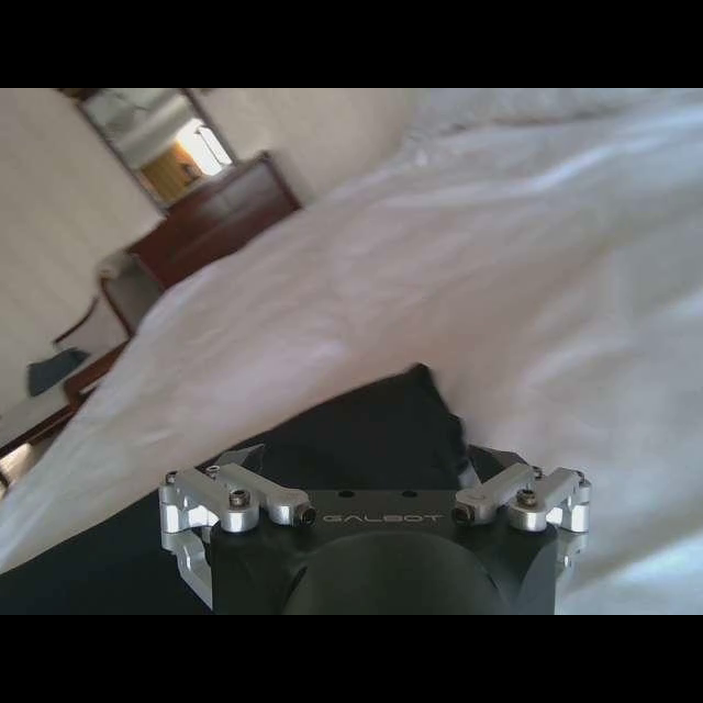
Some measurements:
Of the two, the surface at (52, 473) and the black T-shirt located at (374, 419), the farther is the surface at (52, 473).
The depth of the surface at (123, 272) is 280 cm.
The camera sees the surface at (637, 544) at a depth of 17 cm.
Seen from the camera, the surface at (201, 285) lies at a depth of 128 cm.
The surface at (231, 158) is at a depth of 307 cm.
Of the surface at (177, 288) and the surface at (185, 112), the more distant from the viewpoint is the surface at (185, 112).
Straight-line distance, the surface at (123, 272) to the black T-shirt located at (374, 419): 296 cm.
